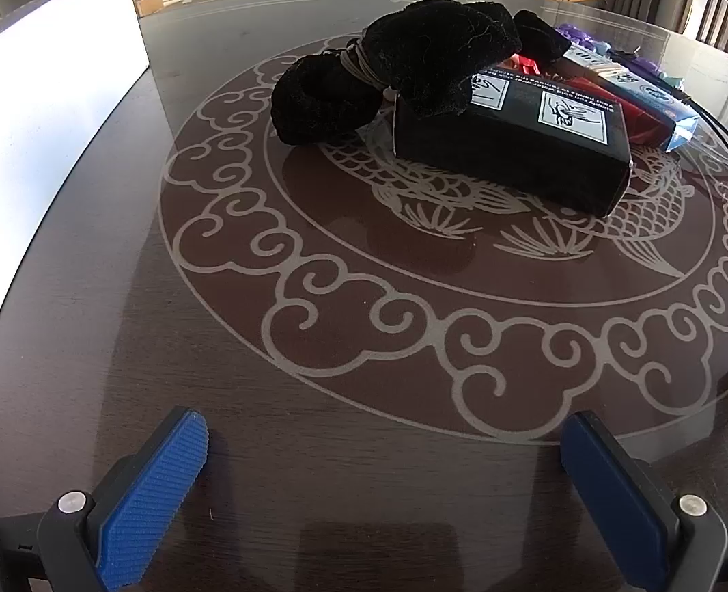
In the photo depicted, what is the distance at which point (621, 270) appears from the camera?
147 millimetres

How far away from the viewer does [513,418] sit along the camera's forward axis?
0.12m

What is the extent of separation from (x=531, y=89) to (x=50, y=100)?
25.4 cm

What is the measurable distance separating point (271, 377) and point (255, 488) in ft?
0.12

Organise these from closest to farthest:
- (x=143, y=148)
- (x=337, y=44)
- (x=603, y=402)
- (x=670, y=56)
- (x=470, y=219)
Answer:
(x=603, y=402), (x=470, y=219), (x=143, y=148), (x=337, y=44), (x=670, y=56)

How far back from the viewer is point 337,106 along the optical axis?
0.540 ft

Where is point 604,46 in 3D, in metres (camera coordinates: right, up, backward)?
(0.193, 0.203, -0.257)

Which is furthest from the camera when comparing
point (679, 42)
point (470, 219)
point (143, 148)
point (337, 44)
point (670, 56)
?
point (679, 42)

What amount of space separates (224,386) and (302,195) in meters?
0.09

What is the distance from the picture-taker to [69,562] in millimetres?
48

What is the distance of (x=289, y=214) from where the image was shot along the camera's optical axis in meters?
0.17

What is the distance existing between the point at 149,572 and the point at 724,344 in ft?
0.72

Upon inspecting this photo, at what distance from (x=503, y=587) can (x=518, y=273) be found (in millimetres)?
106

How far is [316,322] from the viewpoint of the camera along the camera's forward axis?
13.9 cm

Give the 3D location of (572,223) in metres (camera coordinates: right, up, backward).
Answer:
(0.089, 0.031, -0.163)

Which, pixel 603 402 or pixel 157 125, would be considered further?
pixel 157 125

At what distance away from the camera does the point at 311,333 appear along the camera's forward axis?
136mm

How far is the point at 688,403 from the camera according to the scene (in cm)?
11.3

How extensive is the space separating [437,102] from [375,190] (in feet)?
0.16

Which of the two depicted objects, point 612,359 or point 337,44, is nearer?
point 612,359

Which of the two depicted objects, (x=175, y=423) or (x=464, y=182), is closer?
(x=175, y=423)

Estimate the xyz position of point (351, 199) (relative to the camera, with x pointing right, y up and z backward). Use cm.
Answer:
(-0.5, 4.0, -17.3)

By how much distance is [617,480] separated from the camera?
74 mm
